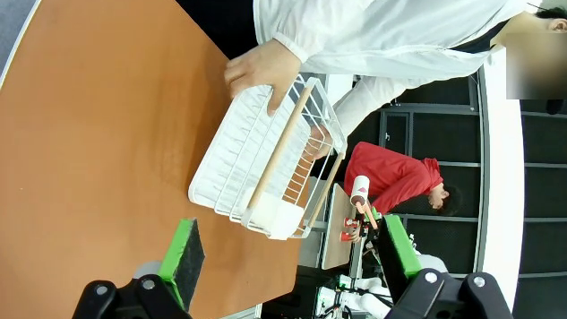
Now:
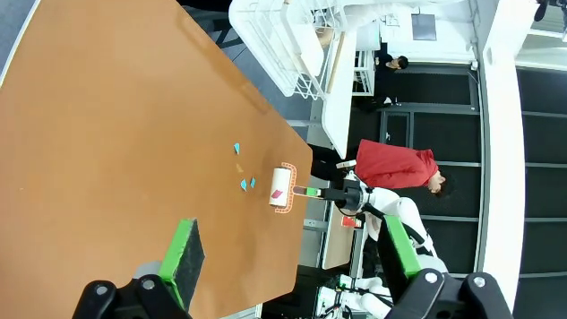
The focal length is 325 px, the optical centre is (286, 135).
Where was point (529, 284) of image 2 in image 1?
[529, 284]
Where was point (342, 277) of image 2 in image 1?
[342, 277]
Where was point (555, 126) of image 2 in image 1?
[555, 126]
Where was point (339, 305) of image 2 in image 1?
[338, 305]
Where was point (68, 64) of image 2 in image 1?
[68, 65]
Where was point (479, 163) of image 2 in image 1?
[479, 163]
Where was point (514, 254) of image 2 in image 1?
[514, 254]
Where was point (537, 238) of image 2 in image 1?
[537, 238]
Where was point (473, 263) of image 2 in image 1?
[473, 263]
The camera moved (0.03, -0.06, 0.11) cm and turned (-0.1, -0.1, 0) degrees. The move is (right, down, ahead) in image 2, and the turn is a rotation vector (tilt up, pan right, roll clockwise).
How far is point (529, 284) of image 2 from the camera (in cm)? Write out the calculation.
In image 1: (529, 284)
Lens distortion: too large to triangulate
Depth by eye ≈ 224.2 cm
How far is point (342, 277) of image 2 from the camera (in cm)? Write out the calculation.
In image 1: (342, 277)
Lens distortion: too large to triangulate
Depth by eye ≈ 203.4 cm
